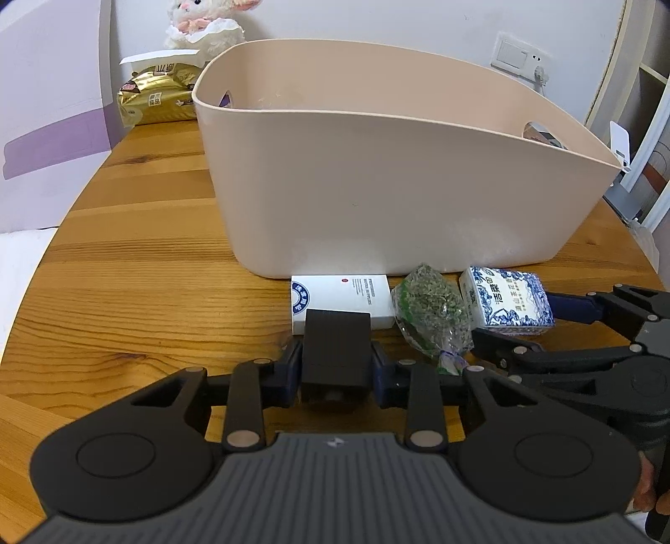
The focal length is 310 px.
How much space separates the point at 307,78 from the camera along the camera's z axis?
255 mm

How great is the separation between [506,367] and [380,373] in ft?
0.256

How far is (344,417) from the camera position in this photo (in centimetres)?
14.9

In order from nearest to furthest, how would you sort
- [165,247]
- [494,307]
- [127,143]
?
[494,307] < [165,247] < [127,143]

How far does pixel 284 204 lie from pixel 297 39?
200 millimetres

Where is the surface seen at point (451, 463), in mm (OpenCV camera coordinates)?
(23, 39, 51)

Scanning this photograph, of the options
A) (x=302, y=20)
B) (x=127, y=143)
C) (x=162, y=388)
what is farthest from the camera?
(x=302, y=20)

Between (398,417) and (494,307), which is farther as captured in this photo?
(494,307)

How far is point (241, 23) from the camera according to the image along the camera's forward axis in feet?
1.387

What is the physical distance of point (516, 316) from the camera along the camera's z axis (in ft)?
0.570

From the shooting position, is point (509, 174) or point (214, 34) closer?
point (509, 174)

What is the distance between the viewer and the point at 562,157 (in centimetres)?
12.2

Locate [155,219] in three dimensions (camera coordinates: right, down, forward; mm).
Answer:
(-150, -44, 228)

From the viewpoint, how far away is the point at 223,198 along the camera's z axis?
0.144 metres

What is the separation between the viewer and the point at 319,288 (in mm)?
179

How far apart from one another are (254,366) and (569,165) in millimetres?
180

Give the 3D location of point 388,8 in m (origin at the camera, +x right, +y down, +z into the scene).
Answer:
(0.099, -0.500, 0.427)

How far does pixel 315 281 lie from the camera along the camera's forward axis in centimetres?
18.1

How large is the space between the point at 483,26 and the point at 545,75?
0.697 feet

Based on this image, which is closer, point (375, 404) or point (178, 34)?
point (375, 404)

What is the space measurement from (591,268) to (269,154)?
1.065 ft

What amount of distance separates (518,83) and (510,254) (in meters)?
0.214

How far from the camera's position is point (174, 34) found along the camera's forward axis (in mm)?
332
